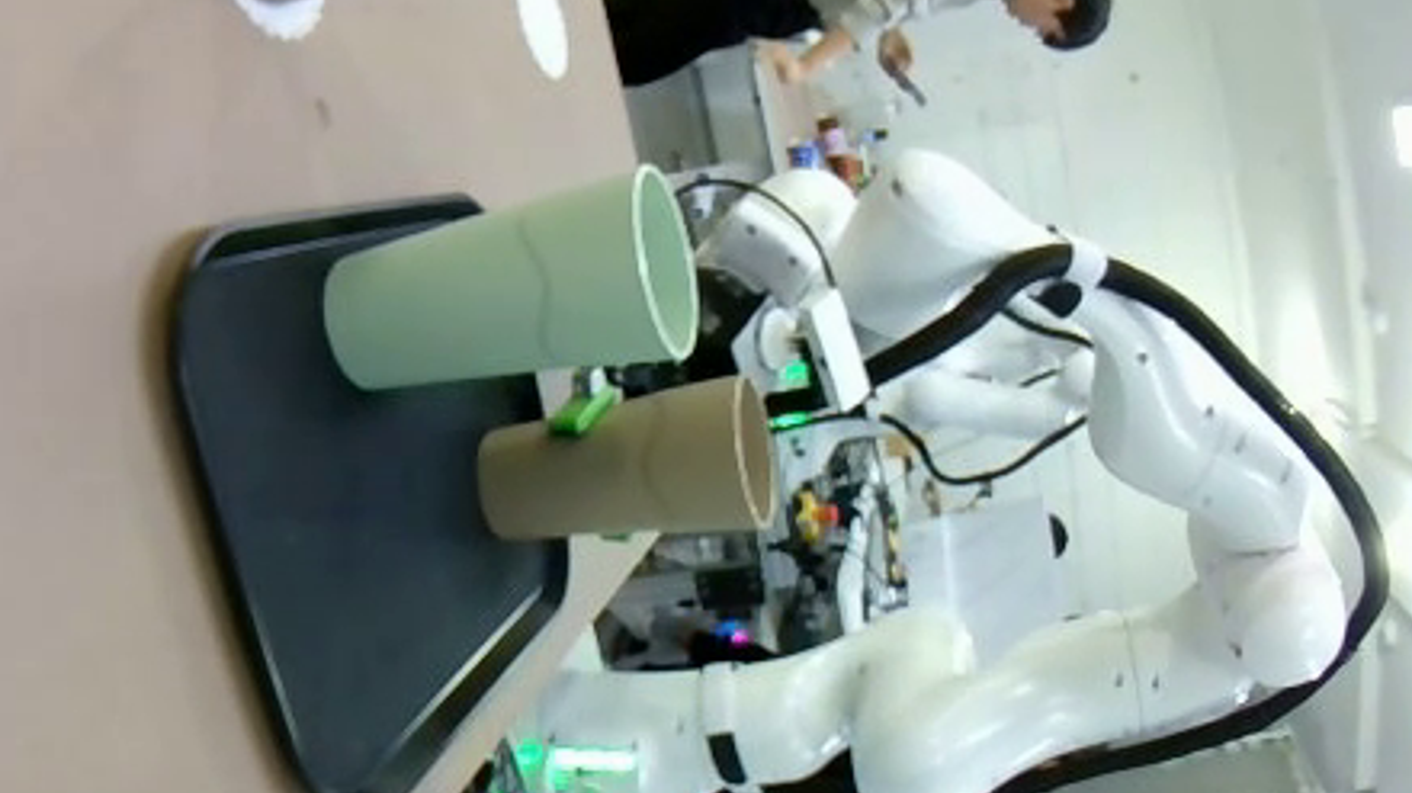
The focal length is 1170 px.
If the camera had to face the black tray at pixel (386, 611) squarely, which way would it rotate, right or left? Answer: left
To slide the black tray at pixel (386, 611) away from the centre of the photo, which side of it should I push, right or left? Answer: right
